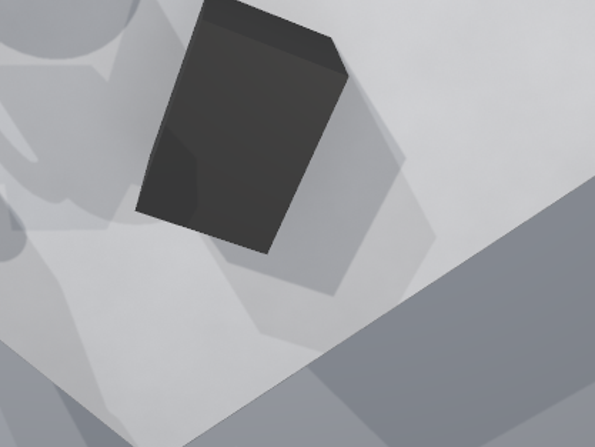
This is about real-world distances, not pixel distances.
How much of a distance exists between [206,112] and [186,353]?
0.552 ft

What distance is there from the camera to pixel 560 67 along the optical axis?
0.339 m

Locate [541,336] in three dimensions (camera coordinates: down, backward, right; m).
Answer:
(0.188, -1.258, 0.405)

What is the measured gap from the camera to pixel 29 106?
329 millimetres

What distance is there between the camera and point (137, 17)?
31.5 centimetres

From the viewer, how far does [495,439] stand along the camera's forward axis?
53.57 inches

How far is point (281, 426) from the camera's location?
131.4cm

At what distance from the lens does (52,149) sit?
0.339 m

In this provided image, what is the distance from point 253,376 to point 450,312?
86.0 centimetres

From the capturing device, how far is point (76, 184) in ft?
1.142

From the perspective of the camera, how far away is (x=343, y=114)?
1.122 ft

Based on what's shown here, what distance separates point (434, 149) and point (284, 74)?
0.108 meters

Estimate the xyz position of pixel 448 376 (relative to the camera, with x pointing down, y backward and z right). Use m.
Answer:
(0.262, -1.285, 0.259)

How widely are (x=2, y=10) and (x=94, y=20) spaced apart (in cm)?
3.9
